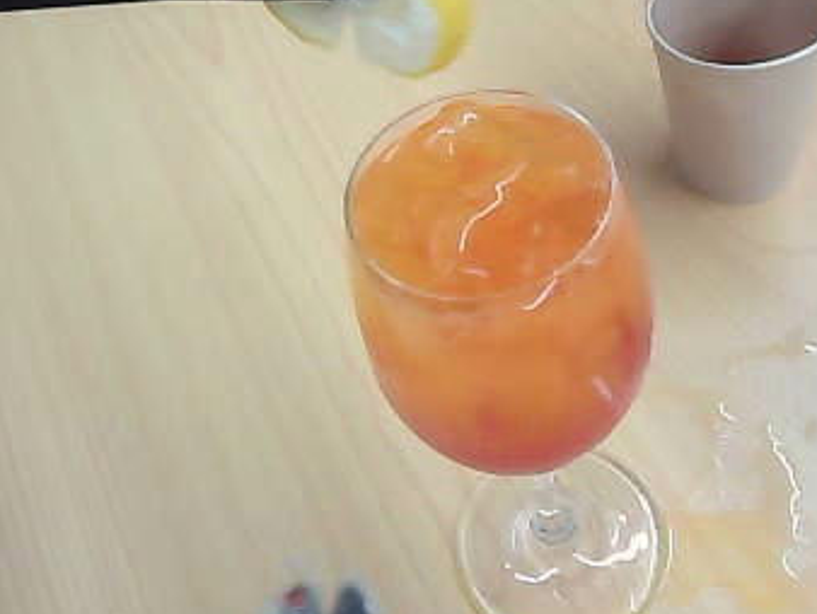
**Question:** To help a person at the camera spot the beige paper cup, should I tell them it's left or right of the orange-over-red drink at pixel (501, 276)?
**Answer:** right

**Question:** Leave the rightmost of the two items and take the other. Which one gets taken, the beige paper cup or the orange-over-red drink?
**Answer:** the orange-over-red drink

